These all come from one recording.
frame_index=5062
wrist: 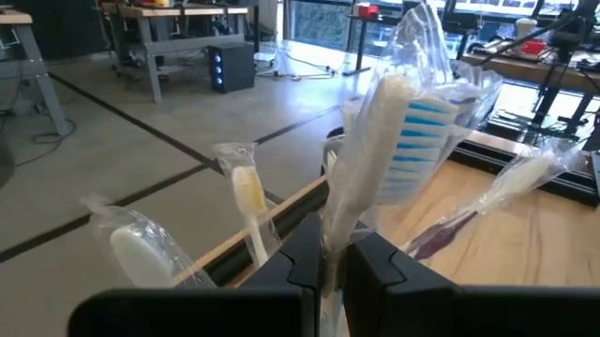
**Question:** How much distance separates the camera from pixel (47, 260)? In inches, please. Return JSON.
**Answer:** {"estimate_in": 53.0}

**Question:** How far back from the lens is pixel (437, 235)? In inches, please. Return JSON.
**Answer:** {"estimate_in": 9.1}

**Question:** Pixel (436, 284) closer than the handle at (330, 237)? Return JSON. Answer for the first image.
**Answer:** {"estimate": true}

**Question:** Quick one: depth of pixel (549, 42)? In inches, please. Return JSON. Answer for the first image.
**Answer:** {"estimate_in": 58.0}

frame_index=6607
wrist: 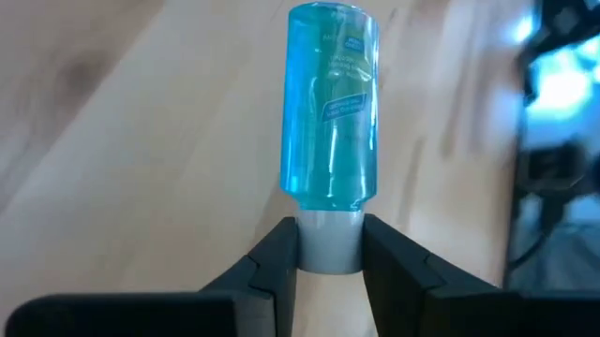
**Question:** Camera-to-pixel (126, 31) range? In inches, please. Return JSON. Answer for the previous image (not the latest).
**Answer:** {"estimate_in": 122.7}

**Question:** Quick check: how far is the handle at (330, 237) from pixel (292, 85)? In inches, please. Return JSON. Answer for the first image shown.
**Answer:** {"estimate_in": 151.0}

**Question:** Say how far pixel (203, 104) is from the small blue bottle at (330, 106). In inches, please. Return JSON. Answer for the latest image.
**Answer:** {"estimate_in": 2.9}

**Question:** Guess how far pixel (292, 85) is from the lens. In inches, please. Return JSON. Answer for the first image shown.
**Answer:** {"estimate_in": 148.0}

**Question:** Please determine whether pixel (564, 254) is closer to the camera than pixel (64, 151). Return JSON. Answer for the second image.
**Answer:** {"estimate": false}

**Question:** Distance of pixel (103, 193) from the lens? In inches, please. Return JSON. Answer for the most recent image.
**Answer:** {"estimate_in": 4.5}

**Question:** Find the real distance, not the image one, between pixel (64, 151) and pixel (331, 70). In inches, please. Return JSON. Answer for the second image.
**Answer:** {"estimate_in": 4.0}

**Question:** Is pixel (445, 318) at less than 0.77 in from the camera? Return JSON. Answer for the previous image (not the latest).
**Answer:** {"estimate": false}

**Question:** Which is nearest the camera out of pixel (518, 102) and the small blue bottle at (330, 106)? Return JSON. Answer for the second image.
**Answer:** {"estimate": "small blue bottle at (330, 106)"}

